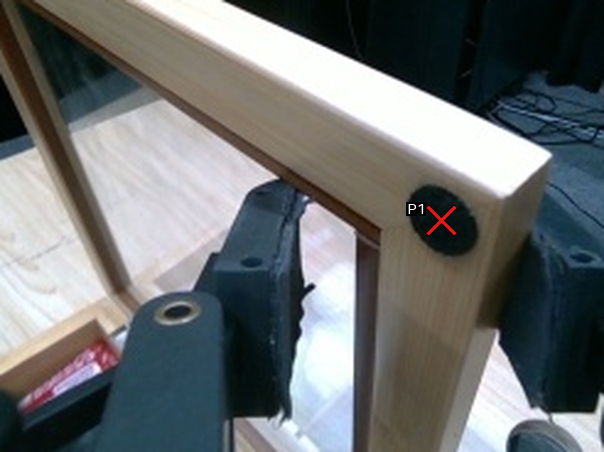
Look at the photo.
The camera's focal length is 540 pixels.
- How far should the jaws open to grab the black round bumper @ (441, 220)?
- ~1.1 centimetres
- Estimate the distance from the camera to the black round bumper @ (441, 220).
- ~7.2 centimetres
